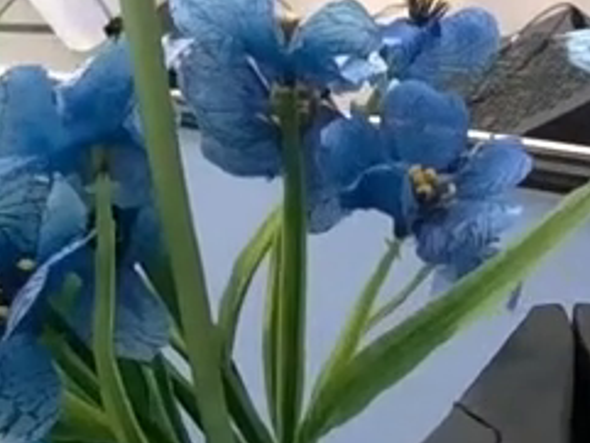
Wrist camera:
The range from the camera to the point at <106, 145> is 12.4cm.
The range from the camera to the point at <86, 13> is 360.5cm.
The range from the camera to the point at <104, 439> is 13.6cm.
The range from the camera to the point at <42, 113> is 12.1cm.
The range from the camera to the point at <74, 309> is 12.6cm.
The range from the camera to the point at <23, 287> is 11.8cm.
